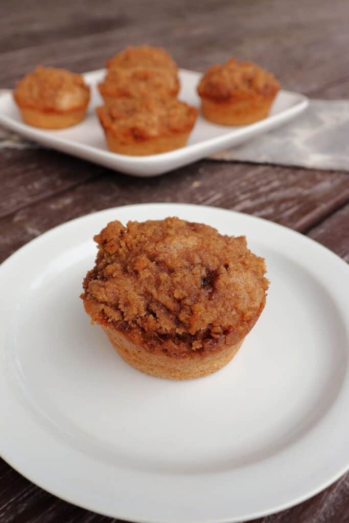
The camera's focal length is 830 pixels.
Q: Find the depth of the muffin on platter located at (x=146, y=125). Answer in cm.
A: 54.8 cm
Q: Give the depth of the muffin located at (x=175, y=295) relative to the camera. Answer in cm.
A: 36.1 cm
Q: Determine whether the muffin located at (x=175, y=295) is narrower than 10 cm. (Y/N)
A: Y
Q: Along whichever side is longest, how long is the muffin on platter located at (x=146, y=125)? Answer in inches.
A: 2.4 in
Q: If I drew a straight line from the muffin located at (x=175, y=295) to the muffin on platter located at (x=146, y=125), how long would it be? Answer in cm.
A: 21.5 cm
